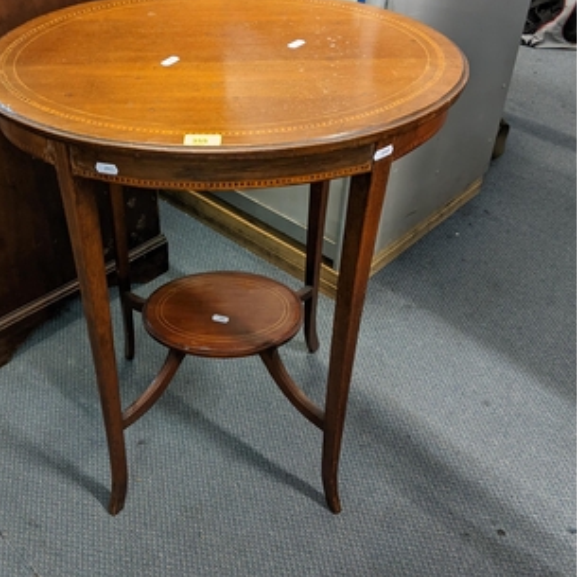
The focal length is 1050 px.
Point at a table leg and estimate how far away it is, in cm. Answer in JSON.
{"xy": [95, 309], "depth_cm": 153.3}
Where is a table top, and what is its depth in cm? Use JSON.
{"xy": [222, 72], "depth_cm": 145.1}
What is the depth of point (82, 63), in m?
1.484
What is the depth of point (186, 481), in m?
1.797
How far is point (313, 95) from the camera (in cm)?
139.2
